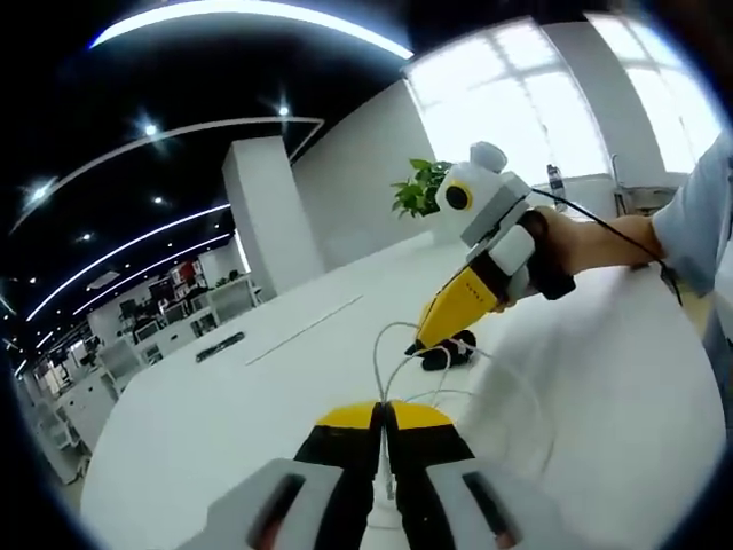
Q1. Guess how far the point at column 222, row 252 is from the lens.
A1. 4.56 metres.

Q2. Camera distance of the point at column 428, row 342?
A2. 0.14 metres.

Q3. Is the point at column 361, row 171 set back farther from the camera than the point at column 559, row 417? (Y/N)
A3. Y.

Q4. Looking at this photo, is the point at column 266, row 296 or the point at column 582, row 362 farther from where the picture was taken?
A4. The point at column 266, row 296.

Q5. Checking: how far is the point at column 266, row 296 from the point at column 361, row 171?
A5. 2.02 metres.

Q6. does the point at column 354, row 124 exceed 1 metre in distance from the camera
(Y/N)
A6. Y.

